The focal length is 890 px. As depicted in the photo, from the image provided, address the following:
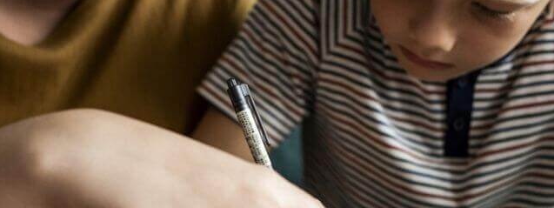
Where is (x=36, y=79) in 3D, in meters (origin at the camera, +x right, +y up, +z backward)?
(-0.28, 0.03, -1.03)

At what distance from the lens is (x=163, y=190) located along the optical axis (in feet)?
1.59

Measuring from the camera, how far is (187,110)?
1097 mm

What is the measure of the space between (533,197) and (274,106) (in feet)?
1.10

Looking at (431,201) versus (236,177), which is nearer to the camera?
(236,177)

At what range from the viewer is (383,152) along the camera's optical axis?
104cm

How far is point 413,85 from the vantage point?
1037 mm

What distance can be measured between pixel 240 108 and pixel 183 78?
16.8 inches

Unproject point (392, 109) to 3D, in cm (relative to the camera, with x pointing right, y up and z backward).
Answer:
(14, -1, -105)

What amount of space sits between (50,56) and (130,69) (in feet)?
0.33

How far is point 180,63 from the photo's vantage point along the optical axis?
1.10 metres

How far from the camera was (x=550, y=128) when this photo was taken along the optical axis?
3.37ft

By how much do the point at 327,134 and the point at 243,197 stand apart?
0.62 meters

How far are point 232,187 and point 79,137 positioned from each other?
89 millimetres

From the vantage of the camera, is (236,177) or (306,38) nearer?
(236,177)

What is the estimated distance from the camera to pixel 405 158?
104cm

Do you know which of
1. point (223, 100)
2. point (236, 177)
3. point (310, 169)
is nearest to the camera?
point (236, 177)

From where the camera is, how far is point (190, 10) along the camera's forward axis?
44.3 inches

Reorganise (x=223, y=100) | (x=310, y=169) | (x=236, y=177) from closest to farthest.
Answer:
(x=236, y=177) → (x=223, y=100) → (x=310, y=169)

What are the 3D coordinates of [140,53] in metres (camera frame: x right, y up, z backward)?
(-0.17, 0.06, -1.09)

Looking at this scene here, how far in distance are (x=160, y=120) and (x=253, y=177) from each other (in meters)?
0.60

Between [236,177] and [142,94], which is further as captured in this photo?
[142,94]

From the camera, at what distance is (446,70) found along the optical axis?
93 centimetres
